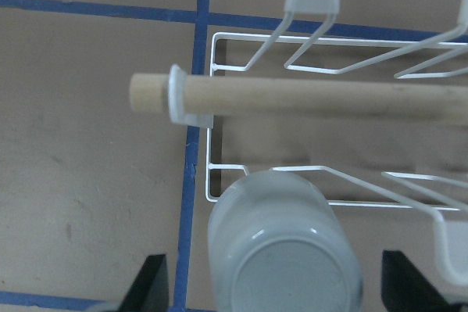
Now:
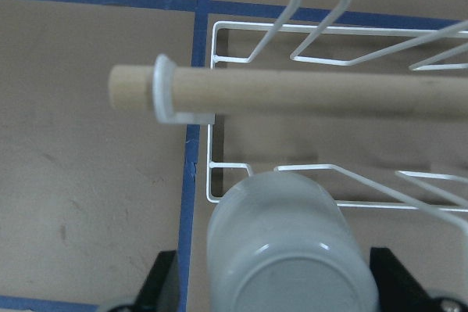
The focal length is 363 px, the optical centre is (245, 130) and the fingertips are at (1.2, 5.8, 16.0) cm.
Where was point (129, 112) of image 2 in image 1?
[133, 117]
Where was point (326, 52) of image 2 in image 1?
[317, 61]
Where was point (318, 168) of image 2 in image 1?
[310, 169]
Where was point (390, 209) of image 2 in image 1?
[377, 208]
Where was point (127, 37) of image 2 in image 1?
[132, 46]
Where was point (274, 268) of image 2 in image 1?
[269, 250]
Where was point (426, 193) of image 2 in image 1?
[411, 192]
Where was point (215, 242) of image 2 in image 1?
[215, 231]
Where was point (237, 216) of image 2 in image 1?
[236, 209]
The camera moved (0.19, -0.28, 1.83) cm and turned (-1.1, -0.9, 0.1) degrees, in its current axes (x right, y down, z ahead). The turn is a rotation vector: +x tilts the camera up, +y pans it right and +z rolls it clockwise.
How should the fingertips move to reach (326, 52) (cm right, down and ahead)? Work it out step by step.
In image 1: (317, 61)
Lens distortion: small
With the camera's turn undone = (317, 61) rotated by (1.1, 0.9, -0.1) degrees = (323, 53)
Parallax in x = 323 - 326 = -3 px, too small to triangulate
Depth ≈ 27.6 cm
Right of the camera = (x - centre x) · depth / focal length = (326 - 245) · 27.6 / 363 = 6.2 cm
Down from the camera = (y - centre y) · depth / focal length = (52 - 130) · 27.6 / 363 = -5.9 cm
From the fingertips = (right, down, depth) - fingertips = (6.2, -5.9, 27.6) - (1.2, 5.8, 16.0) = (5.0, -11.7, 11.6) cm
Between the fingers? no
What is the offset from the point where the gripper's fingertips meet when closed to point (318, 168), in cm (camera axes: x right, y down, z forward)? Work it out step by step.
In image 1: (310, 169)
Lens distortion: small
With the camera's turn undone = (310, 169) rotated by (1.1, 0.9, -0.1) degrees = (316, 162)
Parallax in y = 162 - 168 = -6 px, too small to triangulate
Depth ≈ 27.5 cm
Right of the camera = (x - centre x) · depth / focal length = (318 - 245) · 27.5 / 363 = 5.5 cm
Down from the camera = (y - centre y) · depth / focal length = (168 - 130) · 27.5 / 363 = 2.9 cm
From the fingertips = (right, down, depth) - fingertips = (5.5, 2.9, 27.5) - (1.2, 5.8, 16.0) = (4.3, -2.9, 11.5) cm
Between the fingers? no
